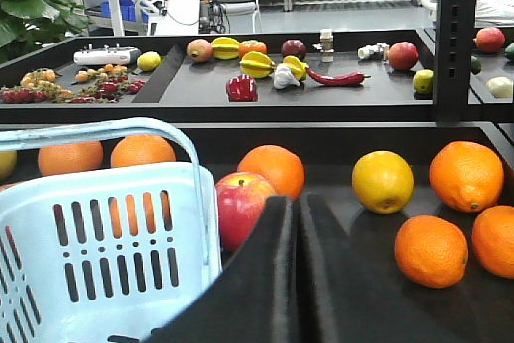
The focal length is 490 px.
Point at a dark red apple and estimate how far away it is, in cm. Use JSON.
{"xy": [292, 46], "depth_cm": 143.3}
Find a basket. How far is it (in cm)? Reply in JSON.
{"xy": [72, 289], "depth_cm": 49.2}
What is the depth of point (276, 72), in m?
1.23
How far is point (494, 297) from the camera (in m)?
0.51
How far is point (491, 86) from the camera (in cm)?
95.1
